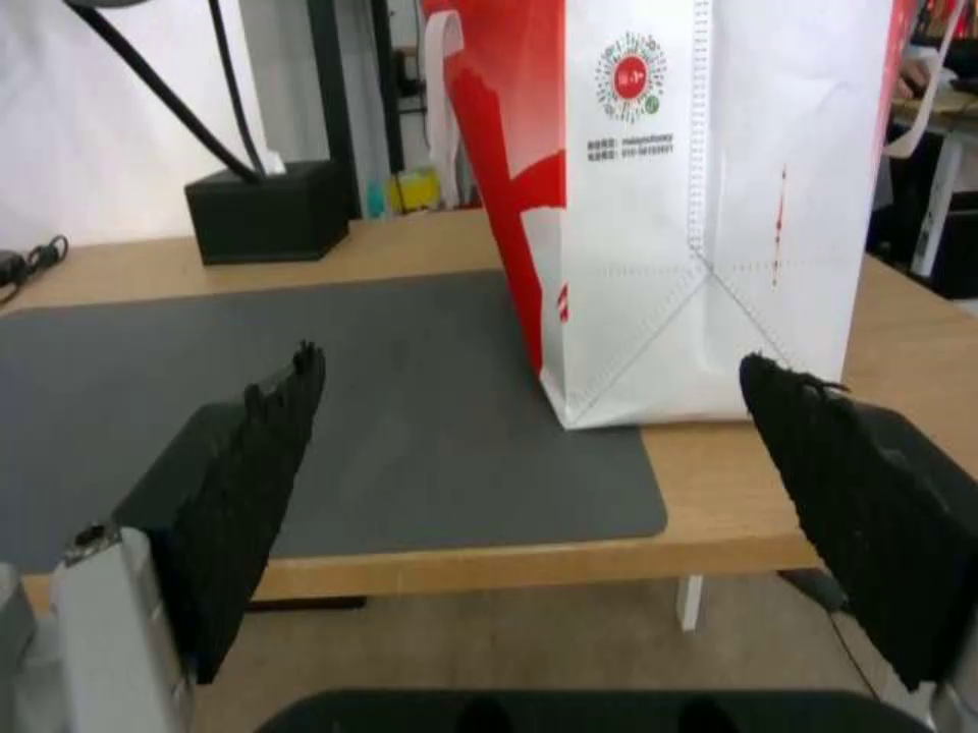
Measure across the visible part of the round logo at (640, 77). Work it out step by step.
Real size ≈ 4.4 cm
Opposite edges: (596, 77), (664, 77)
Size in pixels = 664 − 596 = 68 px
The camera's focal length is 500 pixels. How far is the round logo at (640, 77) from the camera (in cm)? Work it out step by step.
Distance = focal length × real size / size in pixels = 500 × 4.4 / 68 = 32.4 cm
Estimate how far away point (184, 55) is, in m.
0.840
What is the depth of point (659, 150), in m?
0.333
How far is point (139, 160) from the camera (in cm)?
90.3
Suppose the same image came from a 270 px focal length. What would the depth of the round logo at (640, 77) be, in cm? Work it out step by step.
Distance = focal length × real size / size in pixels = 270 × 4.4 / 68 = 17.5 cm
